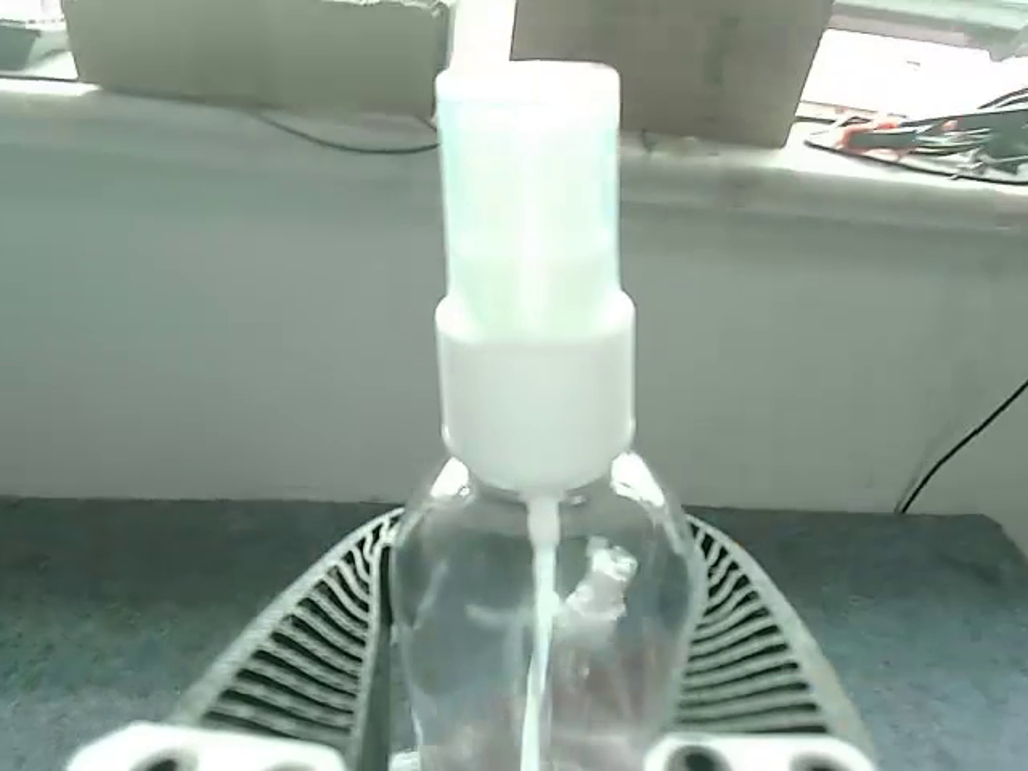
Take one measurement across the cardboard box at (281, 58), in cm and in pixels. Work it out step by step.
Actual size ≈ 19.0 cm
Endpoints: (76, 58), (445, 58)
Apparent size = 445 − 76 = 369 px
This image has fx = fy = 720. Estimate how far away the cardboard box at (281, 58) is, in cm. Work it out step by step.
Depth = focal length × actual size ÷ apparent size = 720 × 19.0 ÷ 369 = 37.1 cm
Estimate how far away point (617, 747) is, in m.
0.106
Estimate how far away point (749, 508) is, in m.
0.584
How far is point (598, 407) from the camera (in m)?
0.092
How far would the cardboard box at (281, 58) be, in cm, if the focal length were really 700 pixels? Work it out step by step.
Depth = focal length × actual size ÷ apparent size = 700 × 19.0 ÷ 369 = 36.0 cm
